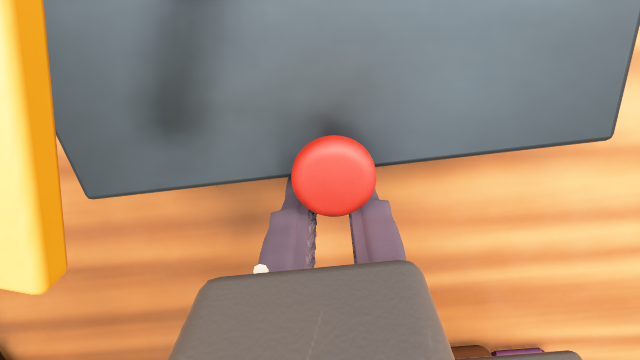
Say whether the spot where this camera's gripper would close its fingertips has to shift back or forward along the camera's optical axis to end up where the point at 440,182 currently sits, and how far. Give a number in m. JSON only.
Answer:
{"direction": "forward", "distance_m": 0.054}

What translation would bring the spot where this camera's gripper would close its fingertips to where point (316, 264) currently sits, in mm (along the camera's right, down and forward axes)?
(-7, 58, 84)

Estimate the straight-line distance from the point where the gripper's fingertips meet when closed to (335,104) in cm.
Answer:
4.6

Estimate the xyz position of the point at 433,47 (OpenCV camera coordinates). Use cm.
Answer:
(3.9, -4.5, 12.3)

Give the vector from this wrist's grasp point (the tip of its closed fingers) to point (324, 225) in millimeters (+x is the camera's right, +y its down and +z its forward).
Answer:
(-2, 29, 69)

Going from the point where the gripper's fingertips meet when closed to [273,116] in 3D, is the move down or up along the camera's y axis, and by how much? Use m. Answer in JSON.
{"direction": "up", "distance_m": 0.025}

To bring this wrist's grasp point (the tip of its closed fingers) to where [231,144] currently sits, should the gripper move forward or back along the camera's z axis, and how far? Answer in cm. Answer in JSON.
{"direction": "back", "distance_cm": 2.8}

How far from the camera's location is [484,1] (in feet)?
0.38

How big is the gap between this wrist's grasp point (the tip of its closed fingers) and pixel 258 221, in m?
0.09

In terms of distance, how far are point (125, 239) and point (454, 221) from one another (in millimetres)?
220

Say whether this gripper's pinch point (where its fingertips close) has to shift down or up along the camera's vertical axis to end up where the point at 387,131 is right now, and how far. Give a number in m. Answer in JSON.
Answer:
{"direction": "up", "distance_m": 0.019}

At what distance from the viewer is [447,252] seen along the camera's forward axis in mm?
246

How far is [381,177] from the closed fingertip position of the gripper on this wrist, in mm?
62

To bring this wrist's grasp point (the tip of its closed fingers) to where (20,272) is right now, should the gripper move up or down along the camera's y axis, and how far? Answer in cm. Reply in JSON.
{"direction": "down", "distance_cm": 2.1}

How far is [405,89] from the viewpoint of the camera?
0.13 metres

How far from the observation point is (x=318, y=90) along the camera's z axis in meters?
0.13

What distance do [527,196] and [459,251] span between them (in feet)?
0.18

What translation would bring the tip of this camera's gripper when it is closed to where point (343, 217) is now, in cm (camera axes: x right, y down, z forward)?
(1.0, 2.3, 6.6)

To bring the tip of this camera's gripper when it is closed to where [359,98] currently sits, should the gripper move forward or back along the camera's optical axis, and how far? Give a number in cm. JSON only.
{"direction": "back", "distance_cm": 3.7}

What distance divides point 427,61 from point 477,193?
4.99 inches
